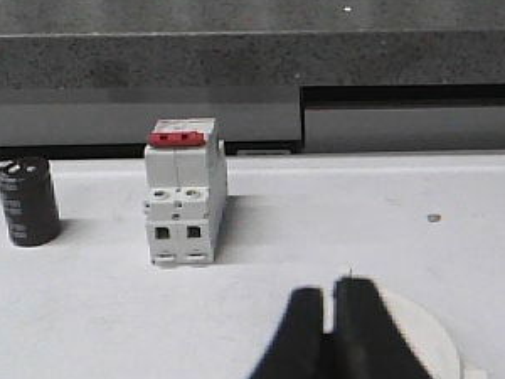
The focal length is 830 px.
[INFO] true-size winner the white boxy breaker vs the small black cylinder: the white boxy breaker
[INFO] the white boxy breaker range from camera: 46 centimeters
